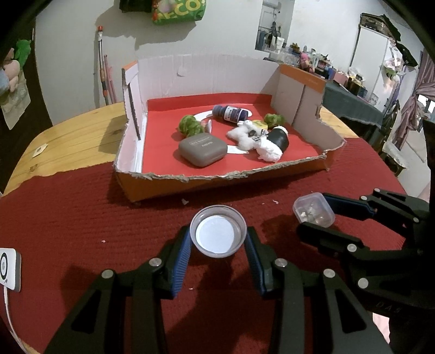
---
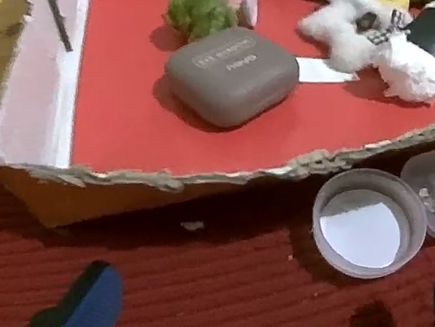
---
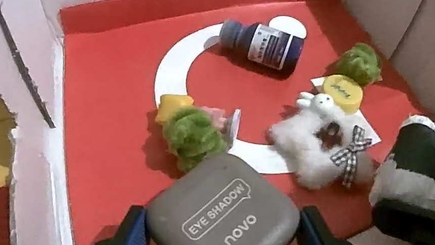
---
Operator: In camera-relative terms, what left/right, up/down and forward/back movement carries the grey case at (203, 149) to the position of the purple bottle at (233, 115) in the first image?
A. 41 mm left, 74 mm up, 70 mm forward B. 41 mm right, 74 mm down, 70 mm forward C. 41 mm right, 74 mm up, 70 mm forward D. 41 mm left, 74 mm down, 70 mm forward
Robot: C.
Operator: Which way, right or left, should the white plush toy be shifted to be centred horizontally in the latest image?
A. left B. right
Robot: A.
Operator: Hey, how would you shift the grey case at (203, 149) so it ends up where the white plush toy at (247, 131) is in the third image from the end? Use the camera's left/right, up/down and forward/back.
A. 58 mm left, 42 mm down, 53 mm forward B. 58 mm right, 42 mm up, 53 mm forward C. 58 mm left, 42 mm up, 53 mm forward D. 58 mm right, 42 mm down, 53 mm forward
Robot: B.
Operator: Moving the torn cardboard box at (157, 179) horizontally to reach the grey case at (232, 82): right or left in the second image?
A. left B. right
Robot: B.
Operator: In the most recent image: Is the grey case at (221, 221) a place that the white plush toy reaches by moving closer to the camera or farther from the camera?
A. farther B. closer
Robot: B.
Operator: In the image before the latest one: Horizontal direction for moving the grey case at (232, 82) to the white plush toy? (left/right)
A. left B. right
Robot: B.
